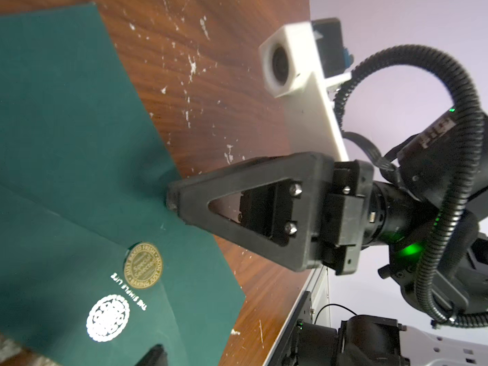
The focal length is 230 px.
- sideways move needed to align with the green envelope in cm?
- left by 8.1 centimetres
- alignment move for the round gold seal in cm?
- left by 6.2 centimetres, up by 0.3 centimetres
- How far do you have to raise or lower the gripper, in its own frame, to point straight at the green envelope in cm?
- up by 6.3 centimetres
